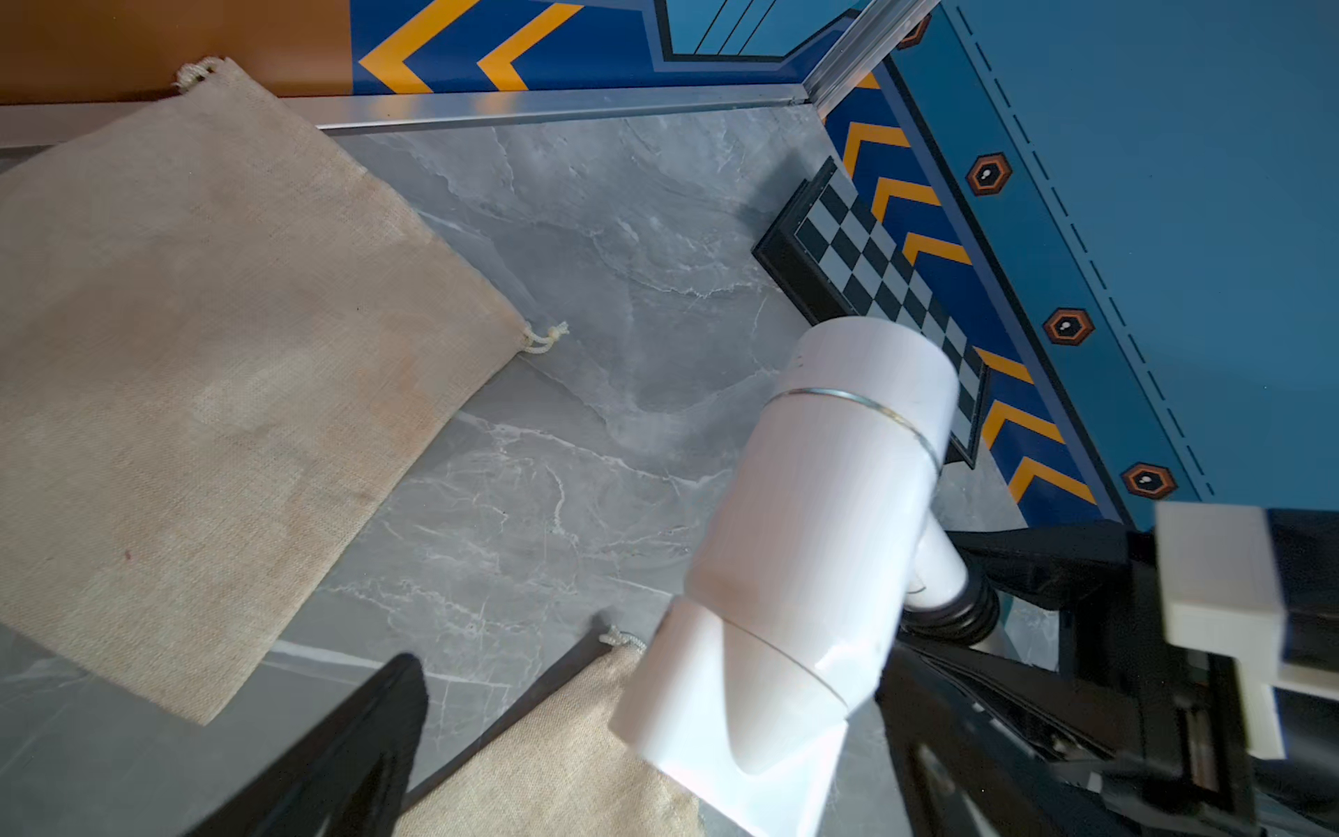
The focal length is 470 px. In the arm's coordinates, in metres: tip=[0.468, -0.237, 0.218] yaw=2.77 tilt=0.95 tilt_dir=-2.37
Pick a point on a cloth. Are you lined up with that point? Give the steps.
Cloth: at (253, 335)
Where the gripper would land, going straight down: (473, 629)
Gap right in the picture ≈ -0.125 m
Gap up in the picture ≈ 0.131 m
Picture right, in the arm's axes = (cos(yaw), sin(yaw)) = (cos(2.77), sin(2.77)) = (-0.932, 0.363)
Picture up, in the arm's axes = (-sin(yaw), cos(yaw)) = (-0.363, -0.932)
Move = gap right × picture right + gap up × picture up = -0.125 × (-0.932, 0.363) + 0.131 × (-0.363, -0.932) = (0.069, -0.167) m
Target = tip + move = (0.468, -0.237) + (0.069, -0.167) = (0.537, -0.404) m
Length of the move = √(0.069² + (-0.167)²) = 0.181 m
Lined up (within 0.02 m)? 0.181 ≥ 0.02, so no
